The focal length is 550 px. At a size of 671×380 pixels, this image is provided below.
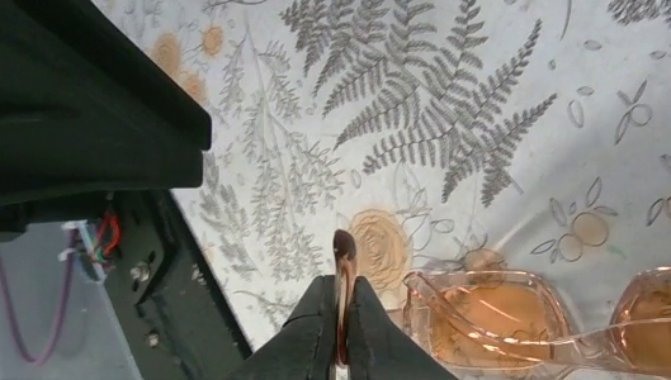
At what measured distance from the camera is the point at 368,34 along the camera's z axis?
0.844 ft

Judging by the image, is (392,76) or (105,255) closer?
(392,76)

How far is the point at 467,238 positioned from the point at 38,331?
508mm

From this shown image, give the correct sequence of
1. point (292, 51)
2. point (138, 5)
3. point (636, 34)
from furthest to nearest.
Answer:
point (138, 5) → point (292, 51) → point (636, 34)

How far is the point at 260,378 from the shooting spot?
3.03 inches

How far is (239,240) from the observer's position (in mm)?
329

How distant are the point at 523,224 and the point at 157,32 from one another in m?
0.291

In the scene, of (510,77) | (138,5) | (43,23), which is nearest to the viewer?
(43,23)

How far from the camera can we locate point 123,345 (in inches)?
17.02

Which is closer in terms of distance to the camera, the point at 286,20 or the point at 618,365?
the point at 618,365

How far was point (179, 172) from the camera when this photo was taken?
14.8cm

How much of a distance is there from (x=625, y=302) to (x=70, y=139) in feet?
0.583

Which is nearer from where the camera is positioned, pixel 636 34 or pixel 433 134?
pixel 636 34

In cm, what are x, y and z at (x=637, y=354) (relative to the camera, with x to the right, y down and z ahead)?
(10.2, 5.5, 18.0)

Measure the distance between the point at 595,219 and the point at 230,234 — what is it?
0.702ft

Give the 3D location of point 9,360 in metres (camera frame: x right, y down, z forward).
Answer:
(-0.380, 0.199, 0.633)

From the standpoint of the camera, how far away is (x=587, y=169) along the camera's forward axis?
19.1cm

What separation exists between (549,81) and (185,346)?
28.8cm

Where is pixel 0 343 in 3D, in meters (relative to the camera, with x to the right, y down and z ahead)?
(-0.404, 0.186, 0.657)

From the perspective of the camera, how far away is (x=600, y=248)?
188 millimetres

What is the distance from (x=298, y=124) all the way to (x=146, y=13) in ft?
0.590

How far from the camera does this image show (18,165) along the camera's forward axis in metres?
0.138

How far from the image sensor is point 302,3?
0.287 meters
